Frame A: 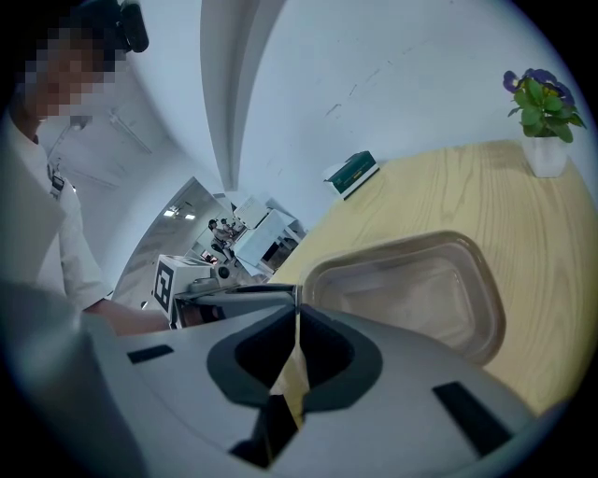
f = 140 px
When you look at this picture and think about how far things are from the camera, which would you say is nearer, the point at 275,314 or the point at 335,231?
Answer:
the point at 275,314
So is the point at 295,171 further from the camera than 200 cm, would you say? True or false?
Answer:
false
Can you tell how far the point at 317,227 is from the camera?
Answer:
43.5 cm
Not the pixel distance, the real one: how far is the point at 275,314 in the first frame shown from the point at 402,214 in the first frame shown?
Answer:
26.7 cm
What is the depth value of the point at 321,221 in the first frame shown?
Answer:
43.9 cm
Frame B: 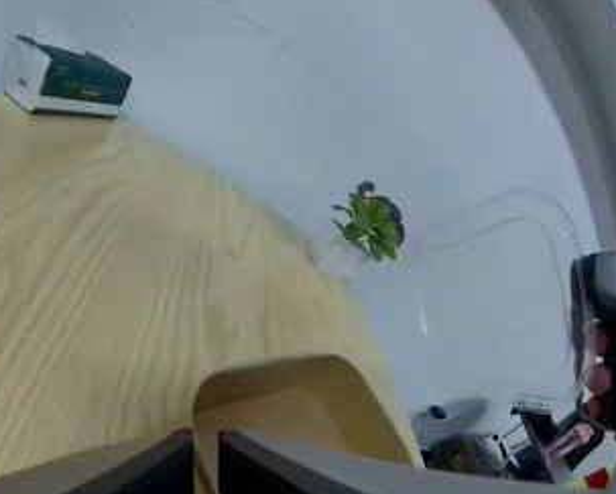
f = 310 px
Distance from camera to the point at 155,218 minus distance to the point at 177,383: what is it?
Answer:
11.6 cm
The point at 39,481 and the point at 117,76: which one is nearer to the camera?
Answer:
the point at 39,481
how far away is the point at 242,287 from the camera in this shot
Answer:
29.5 cm
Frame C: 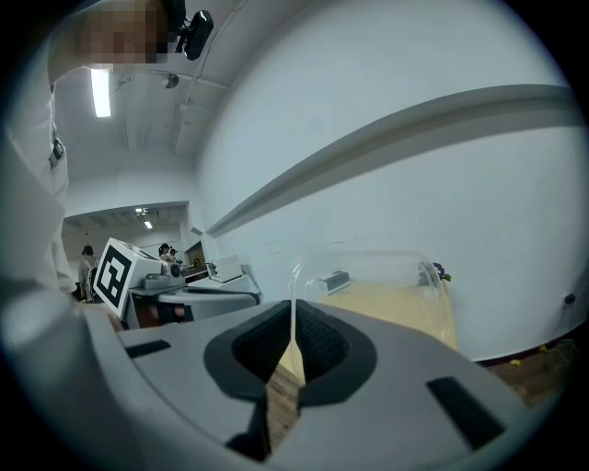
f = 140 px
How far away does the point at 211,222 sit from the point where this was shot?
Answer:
189.2 cm
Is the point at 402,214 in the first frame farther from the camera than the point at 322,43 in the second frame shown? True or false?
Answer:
false
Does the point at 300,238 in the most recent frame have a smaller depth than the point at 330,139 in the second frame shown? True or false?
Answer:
false
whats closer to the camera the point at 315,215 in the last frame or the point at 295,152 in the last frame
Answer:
the point at 295,152 in the last frame
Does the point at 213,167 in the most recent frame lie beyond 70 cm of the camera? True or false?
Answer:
true
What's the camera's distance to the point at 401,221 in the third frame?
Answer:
57.4 cm
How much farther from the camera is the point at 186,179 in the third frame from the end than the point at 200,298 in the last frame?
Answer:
187.4 cm
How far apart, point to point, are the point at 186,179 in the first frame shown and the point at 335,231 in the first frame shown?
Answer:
280.5 cm
